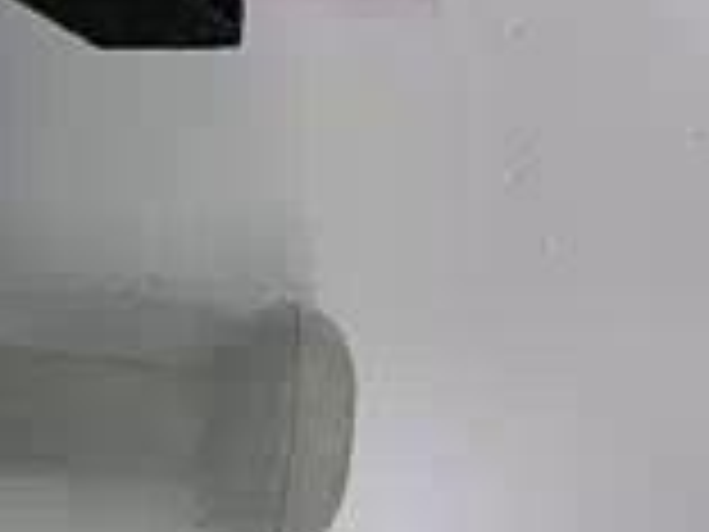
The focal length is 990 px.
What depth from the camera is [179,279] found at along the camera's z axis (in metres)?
0.313

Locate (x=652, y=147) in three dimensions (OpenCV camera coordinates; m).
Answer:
(0.140, -0.057, 0.455)

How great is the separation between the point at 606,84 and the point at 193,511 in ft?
0.847

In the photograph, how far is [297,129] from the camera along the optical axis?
0.342 m

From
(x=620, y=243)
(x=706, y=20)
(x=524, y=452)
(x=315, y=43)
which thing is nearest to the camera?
(x=315, y=43)

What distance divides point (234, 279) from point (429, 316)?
0.078 meters

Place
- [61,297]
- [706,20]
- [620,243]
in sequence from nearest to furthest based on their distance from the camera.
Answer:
[61,297]
[620,243]
[706,20]

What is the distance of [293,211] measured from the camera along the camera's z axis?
338 millimetres

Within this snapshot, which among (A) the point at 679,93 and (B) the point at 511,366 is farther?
(A) the point at 679,93

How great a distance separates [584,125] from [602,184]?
2.7 cm

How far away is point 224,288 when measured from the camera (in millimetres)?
321

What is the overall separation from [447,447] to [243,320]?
0.308 ft

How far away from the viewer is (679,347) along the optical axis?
0.454 metres

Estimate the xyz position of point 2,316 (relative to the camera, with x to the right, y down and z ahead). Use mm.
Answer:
(-87, 13, 285)

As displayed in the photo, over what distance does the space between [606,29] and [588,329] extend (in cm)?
13.9

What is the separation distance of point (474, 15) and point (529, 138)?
53 millimetres

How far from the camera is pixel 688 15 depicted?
0.485 m

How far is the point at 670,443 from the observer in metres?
0.442

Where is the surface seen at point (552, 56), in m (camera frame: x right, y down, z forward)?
(0.084, -0.090, 0.420)

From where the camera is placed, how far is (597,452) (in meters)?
0.414

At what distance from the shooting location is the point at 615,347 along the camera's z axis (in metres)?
0.427

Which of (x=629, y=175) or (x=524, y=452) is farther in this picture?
(x=629, y=175)

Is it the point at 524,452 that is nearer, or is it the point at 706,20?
the point at 524,452
